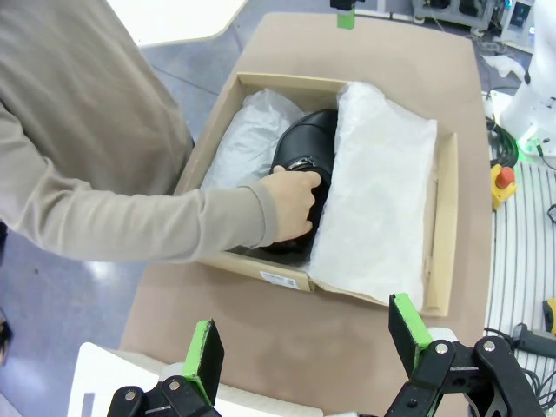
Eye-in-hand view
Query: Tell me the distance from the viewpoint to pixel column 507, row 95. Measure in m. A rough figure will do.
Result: That's 0.71 m.
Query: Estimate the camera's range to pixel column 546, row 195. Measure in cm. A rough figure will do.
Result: Close to 60 cm.
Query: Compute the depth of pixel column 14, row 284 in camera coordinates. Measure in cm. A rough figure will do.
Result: Maybe 175 cm.
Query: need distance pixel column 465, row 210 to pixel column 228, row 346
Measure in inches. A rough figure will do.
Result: I'd say 18 in.
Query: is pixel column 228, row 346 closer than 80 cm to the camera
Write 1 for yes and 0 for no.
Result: 1
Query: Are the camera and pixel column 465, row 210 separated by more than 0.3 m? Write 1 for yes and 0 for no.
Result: 1
